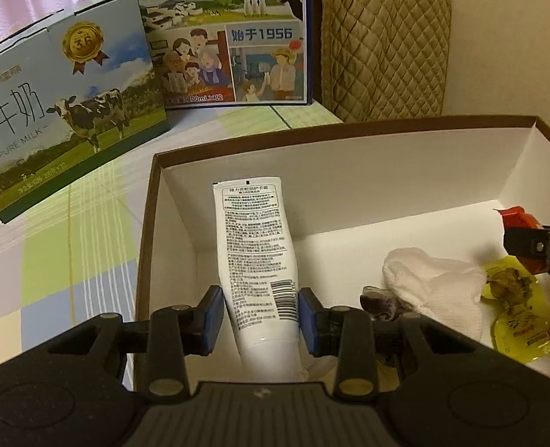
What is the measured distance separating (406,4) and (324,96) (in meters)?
0.28

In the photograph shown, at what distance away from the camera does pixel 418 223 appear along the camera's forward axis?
30.2 centimetres

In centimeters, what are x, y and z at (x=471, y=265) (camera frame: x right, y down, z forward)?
(14.1, 3.1, 20.2)

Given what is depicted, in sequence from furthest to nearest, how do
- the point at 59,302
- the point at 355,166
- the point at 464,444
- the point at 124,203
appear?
the point at 124,203 → the point at 59,302 → the point at 355,166 → the point at 464,444

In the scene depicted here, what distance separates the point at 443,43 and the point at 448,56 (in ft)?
0.17

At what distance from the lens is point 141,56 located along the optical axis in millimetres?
323

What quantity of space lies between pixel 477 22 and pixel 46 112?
0.83m

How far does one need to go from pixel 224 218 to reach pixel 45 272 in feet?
0.80

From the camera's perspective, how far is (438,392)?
0.180 feet

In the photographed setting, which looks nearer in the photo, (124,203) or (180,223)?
(180,223)

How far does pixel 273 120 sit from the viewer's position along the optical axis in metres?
0.42

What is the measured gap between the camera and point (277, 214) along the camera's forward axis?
18.9 centimetres

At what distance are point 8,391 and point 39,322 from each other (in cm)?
27.5

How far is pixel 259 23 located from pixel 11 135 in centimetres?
32.6

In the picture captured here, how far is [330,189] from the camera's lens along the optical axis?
0.845ft

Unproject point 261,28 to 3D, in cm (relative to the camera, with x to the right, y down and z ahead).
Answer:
(-1.4, -24.0, 35.1)

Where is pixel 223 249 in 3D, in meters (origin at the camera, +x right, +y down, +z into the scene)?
(-0.027, 0.014, 0.171)

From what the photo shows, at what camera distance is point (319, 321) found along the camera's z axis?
10.9 centimetres

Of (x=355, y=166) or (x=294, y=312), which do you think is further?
(x=355, y=166)

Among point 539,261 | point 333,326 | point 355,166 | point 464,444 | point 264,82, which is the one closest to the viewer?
point 464,444

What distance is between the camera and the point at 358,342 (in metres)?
0.08

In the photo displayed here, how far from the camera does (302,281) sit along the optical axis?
0.895ft

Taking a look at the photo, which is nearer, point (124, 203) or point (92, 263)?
point (92, 263)
